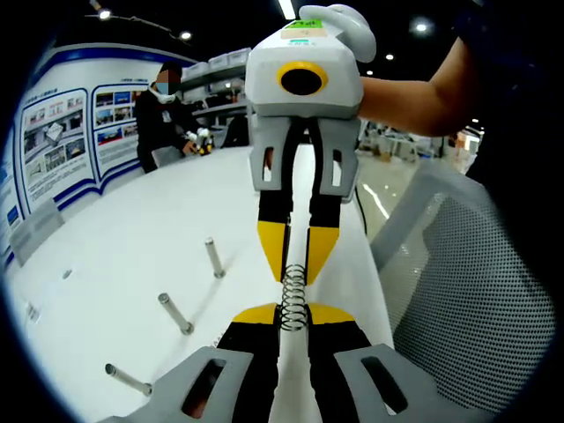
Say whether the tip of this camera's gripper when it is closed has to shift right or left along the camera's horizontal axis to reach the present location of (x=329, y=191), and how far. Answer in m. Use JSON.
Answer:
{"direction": "right", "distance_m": 0.025}

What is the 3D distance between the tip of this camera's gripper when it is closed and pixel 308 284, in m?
0.02

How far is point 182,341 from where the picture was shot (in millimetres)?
141

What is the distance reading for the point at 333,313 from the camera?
88 millimetres

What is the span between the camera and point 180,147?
1.20m

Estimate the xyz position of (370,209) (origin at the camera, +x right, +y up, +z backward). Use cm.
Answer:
(102.0, 8.7, -215.6)

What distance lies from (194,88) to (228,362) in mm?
3176

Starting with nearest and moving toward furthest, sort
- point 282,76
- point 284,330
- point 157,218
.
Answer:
point 282,76, point 284,330, point 157,218

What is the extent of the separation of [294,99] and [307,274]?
0.395 feet

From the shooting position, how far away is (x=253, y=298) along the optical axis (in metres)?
0.20

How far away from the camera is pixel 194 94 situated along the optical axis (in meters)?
2.12

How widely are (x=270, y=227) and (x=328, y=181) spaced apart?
0.05 meters

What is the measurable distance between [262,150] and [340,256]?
20.0cm

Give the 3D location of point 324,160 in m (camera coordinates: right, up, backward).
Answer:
(0.026, 0.039, -0.126)

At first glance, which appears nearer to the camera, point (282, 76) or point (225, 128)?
point (282, 76)

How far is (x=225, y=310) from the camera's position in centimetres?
18.5

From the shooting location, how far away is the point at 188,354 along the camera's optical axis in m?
0.13

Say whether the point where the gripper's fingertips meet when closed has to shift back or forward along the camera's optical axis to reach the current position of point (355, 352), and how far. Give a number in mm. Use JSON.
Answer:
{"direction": "back", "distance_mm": 63}

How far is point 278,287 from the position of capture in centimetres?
21.9

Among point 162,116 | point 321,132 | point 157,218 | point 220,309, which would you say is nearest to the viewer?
point 321,132

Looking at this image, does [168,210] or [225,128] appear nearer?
[168,210]

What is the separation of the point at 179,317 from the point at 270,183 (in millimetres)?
155

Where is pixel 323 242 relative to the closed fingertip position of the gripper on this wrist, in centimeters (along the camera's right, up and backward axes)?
(2.1, 4.0, -1.1)

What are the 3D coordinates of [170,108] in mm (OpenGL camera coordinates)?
(-940, 859, -1093)

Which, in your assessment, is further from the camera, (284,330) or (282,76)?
(284,330)

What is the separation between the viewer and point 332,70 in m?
0.07

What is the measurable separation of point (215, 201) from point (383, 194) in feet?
8.97
